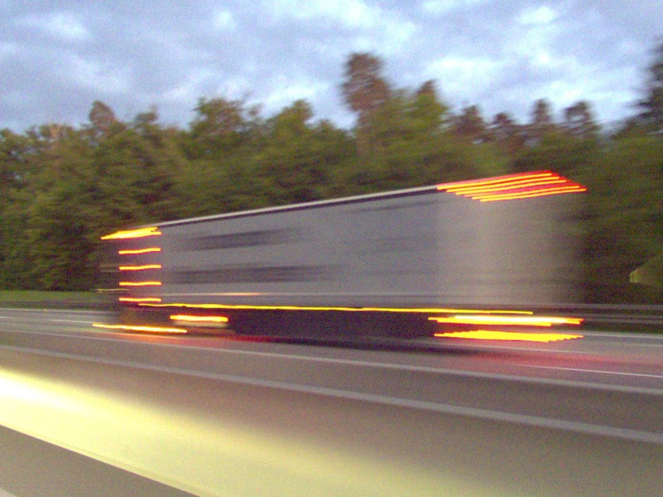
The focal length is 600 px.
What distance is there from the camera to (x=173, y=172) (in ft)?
209

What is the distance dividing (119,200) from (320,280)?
49058mm

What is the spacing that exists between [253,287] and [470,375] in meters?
9.08

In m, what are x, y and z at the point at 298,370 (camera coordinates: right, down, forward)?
(-0.66, 2.33, 11.70)

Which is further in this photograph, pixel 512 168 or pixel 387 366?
pixel 512 168

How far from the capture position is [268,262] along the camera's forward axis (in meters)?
17.9

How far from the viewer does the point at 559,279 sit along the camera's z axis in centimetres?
1244

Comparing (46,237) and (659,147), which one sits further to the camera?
(46,237)

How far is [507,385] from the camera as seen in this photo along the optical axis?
9504mm

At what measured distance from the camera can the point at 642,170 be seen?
34811 millimetres

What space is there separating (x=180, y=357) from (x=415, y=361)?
18.4 ft

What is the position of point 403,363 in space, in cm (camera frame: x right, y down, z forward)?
(156, 245, 1303)

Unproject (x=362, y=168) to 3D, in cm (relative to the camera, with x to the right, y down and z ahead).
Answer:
(297, -762, 5959)

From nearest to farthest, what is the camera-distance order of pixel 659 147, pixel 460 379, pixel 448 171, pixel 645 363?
pixel 460 379, pixel 645 363, pixel 659 147, pixel 448 171

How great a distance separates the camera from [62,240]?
71.7 meters

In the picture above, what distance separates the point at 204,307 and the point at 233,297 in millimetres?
1567

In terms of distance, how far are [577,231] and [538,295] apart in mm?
1467

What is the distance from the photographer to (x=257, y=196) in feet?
182

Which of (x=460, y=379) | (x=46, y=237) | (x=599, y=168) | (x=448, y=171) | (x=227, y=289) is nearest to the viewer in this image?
(x=460, y=379)

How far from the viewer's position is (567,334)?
12.3 metres

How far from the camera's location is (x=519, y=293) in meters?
12.9

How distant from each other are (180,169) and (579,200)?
56.1 m

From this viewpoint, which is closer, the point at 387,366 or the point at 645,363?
the point at 387,366
